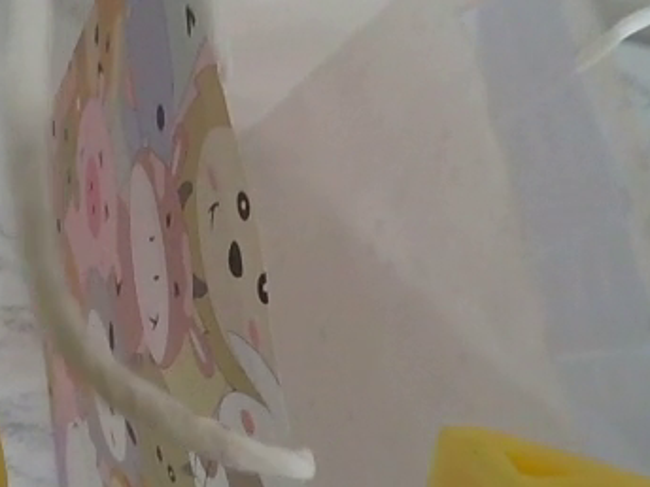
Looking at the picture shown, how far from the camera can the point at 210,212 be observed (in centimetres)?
15.1

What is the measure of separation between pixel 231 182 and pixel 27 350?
0.262m

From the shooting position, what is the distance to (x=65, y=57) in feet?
1.333

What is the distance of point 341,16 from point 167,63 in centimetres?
13.2

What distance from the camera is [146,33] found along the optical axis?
0.586ft

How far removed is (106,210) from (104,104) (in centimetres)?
3.2

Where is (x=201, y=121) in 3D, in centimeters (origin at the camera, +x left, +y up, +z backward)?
(2.6, 2.5, -15.2)

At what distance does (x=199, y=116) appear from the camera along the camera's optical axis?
15.2 cm

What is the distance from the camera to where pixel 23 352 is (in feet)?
1.170

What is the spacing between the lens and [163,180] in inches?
6.83

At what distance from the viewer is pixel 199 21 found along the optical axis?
0.148m

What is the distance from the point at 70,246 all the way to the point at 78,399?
2.64 inches

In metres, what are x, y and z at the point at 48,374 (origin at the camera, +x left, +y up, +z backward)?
(0.139, -0.067, -0.359)

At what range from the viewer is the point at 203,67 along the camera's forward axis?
148 millimetres

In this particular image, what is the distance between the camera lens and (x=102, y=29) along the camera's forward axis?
0.217 metres

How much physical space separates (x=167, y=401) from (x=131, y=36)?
0.096 m

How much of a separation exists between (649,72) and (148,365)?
0.611 metres

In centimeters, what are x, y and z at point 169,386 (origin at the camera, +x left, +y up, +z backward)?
(3.9, -3.5, -18.1)
